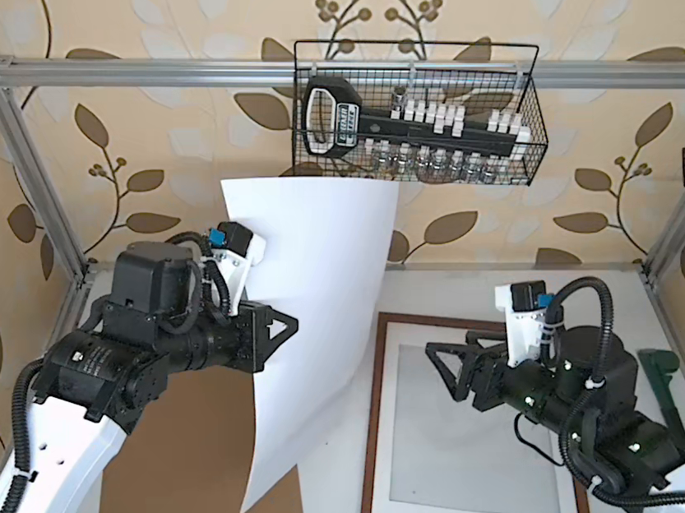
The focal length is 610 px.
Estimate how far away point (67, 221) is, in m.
1.187
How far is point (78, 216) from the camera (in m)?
1.191
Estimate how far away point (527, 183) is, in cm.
91.1
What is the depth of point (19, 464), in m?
0.429
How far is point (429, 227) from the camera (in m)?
1.196
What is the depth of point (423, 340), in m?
1.111
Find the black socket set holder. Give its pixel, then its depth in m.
(335, 119), 0.862 m
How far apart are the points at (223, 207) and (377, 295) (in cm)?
31.1
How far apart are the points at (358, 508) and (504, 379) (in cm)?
35.7
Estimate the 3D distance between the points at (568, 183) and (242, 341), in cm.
78.3
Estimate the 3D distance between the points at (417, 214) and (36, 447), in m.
0.858
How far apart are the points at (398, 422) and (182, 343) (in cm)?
53.6
